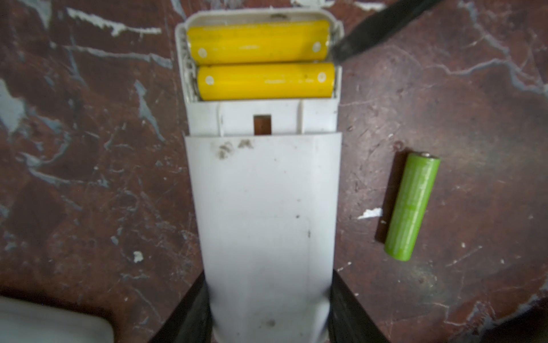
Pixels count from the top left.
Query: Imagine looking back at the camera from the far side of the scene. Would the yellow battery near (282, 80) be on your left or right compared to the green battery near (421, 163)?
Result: right
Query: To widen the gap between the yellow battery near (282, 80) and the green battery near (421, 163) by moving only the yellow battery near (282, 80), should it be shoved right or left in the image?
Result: left
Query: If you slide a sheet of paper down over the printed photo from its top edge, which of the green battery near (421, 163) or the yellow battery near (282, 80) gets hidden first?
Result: the yellow battery
